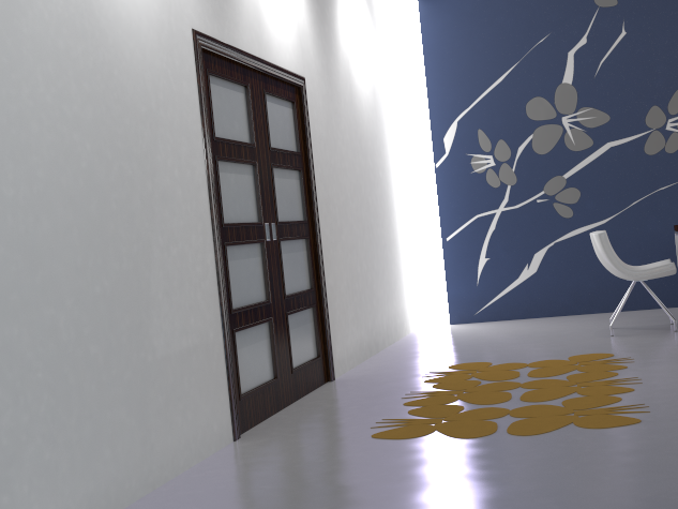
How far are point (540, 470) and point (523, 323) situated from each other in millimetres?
5219

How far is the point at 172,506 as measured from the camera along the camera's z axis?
369cm

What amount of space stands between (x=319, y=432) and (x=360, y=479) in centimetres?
102

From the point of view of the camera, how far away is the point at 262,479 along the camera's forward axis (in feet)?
13.0

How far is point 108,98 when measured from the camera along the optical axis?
154 inches

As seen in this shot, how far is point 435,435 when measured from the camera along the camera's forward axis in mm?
4398

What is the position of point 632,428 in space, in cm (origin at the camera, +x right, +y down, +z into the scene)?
(128, 76, 410)

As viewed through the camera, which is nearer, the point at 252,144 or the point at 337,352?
the point at 252,144

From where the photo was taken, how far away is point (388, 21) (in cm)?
921

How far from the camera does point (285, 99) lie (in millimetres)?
6082

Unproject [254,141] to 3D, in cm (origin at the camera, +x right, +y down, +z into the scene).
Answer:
(-48, -65, 548)

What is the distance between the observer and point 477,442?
417cm

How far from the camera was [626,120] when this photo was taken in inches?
342

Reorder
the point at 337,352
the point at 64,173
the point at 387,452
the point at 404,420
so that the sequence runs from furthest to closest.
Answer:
the point at 337,352
the point at 404,420
the point at 387,452
the point at 64,173

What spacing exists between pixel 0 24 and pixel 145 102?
3.27 ft

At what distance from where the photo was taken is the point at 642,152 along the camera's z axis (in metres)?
8.65

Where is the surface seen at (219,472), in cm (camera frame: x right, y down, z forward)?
(-52, 94, 417)

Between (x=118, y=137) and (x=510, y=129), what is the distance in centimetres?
568

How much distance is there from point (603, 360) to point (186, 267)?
292 cm

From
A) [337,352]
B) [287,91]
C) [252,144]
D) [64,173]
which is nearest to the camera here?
[64,173]

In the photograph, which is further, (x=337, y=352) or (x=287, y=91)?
(x=337, y=352)

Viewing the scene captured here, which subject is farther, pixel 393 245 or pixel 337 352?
pixel 393 245

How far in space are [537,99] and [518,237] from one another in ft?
4.35
